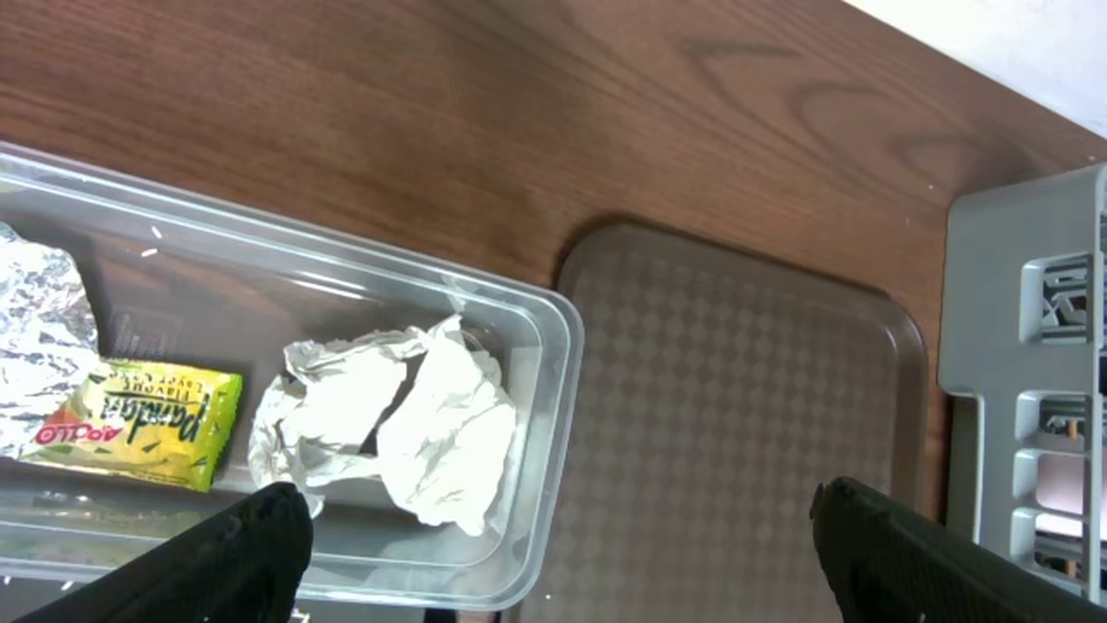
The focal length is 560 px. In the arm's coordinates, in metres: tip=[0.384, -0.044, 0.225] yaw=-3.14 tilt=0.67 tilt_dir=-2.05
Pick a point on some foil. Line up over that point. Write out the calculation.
Foil: at (47, 322)
Going straight down, the gripper lands at: (415, 426)
Gap right in the image ≈ -0.161 m
Gap up in the image ≈ 0.045 m
Image right, in the arm's axes = (cos(yaw), sin(yaw)) = (cos(-3.14), sin(-3.14)) = (-1.000, -0.002)
Image up, in the arm's axes = (-sin(yaw), cos(yaw)) = (0.002, -1.000)
Move = gap right × image right + gap up × image up = -0.161 × (-1.000, -0.002) + 0.045 × (0.002, -1.000) = (0.161, -0.045) m
Target = tip + move = (0.384, -0.044) + (0.161, -0.045) = (0.545, -0.089) m
Distance to move = √(0.161² + (-0.045)²) = 0.167 m
Lined up before the move (within 0.02 m)? 0.167 ≥ 0.02, so no
